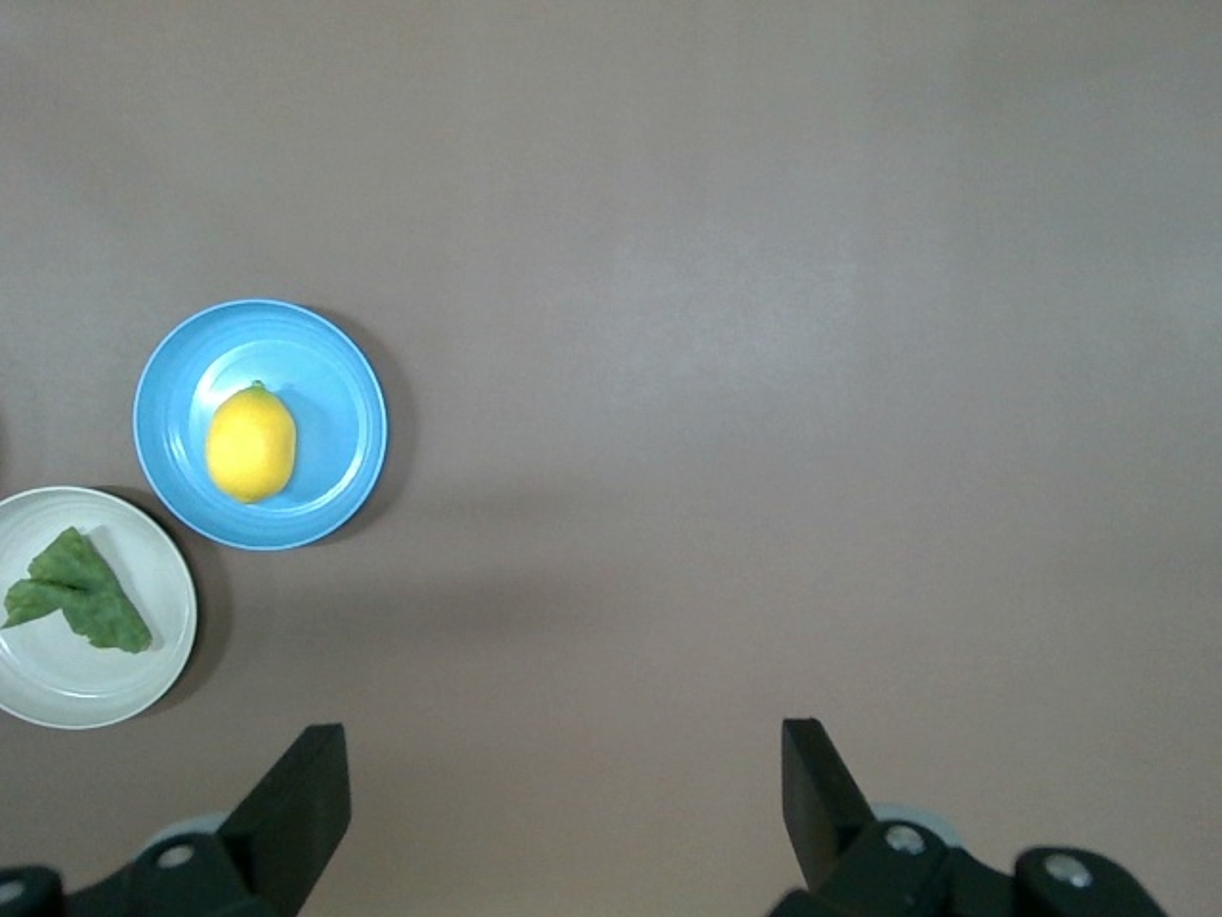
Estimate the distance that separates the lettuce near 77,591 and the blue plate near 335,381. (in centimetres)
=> 26.6 centimetres
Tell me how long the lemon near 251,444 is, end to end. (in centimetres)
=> 8.7 centimetres
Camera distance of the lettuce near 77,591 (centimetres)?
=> 58.6 centimetres
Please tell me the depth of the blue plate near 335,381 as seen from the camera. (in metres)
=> 0.594 metres
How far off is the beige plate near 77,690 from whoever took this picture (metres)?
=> 0.604 metres
